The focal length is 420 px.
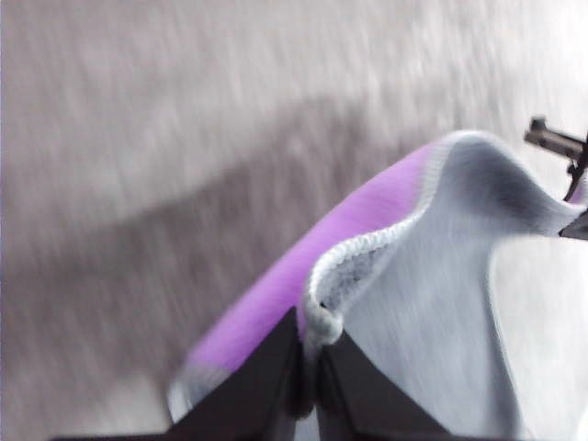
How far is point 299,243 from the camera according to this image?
16.9 centimetres

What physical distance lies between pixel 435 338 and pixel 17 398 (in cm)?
21.2

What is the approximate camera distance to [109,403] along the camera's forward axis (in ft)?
0.38

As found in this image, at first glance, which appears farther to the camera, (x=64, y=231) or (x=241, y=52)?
(x=241, y=52)

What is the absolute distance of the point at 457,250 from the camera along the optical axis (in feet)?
0.89

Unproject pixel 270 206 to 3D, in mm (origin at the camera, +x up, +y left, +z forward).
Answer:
(5, 14, 160)

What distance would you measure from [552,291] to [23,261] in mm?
448

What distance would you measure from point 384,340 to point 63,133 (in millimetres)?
168

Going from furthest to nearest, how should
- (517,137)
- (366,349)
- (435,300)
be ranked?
(517,137) → (435,300) → (366,349)

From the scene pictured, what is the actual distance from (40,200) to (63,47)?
4.2 centimetres

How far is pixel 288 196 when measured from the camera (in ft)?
0.55

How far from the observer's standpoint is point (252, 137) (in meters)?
0.16

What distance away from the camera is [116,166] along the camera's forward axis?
0.393ft

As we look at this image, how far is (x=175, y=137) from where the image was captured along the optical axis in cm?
13.4

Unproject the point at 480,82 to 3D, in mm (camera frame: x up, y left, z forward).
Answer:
(105, -133, 320)

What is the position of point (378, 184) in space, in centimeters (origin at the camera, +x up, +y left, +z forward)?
(1.7, -3.6, 20.3)

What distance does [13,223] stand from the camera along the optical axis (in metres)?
0.10

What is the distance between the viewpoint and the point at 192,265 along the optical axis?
5.30 inches

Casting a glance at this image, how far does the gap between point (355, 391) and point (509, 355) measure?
0.968 ft

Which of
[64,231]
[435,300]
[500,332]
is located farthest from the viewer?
[500,332]

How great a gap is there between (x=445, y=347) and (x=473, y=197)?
9.7 cm

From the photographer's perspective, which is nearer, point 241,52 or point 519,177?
point 241,52
